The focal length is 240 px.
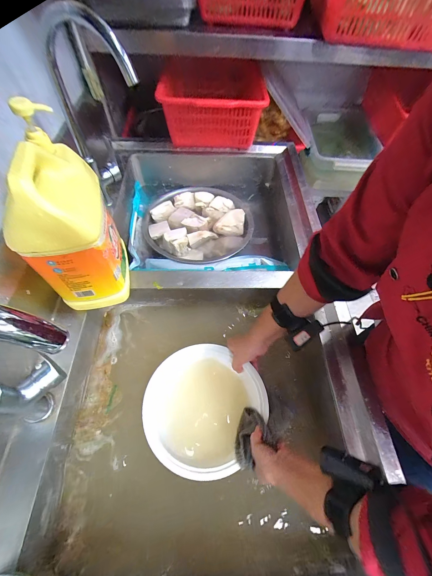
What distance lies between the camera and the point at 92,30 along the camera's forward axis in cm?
45.0

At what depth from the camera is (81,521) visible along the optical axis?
0.391 meters

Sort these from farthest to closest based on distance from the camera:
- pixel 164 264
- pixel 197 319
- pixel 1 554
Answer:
pixel 164 264, pixel 197 319, pixel 1 554

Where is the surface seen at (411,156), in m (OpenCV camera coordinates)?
(0.169, -0.111, 0.215)

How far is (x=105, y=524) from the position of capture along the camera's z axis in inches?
15.13

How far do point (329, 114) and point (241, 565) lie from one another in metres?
1.697

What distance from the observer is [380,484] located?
26.5 cm

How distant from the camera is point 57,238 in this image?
35.9cm

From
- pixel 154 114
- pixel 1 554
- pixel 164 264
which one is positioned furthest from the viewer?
pixel 154 114

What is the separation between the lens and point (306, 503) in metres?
0.306

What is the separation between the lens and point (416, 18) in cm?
64.5

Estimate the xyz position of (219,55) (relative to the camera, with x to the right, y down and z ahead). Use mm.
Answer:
(11, -676, 770)

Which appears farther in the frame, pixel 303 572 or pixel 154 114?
pixel 154 114

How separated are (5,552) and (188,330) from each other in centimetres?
46.7

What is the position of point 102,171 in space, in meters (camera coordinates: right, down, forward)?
(-0.309, -0.312, 0.687)

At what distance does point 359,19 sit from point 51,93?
746 mm

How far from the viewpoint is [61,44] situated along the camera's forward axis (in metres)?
0.647

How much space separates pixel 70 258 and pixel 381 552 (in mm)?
557

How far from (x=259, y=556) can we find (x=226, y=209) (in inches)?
36.93

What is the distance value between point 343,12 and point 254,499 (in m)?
1.097

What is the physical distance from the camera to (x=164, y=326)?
0.611 m

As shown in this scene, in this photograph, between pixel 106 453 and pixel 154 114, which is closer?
pixel 106 453
